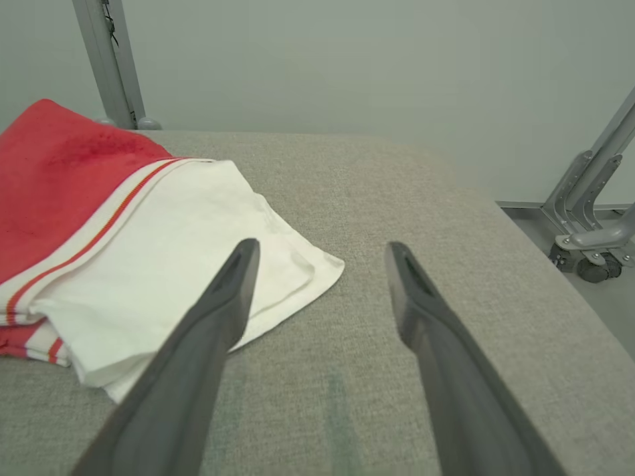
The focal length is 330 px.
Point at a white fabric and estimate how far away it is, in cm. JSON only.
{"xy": [115, 304], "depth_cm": 15.0}
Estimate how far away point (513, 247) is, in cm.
26.4
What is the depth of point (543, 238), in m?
0.815
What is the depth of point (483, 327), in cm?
19.4
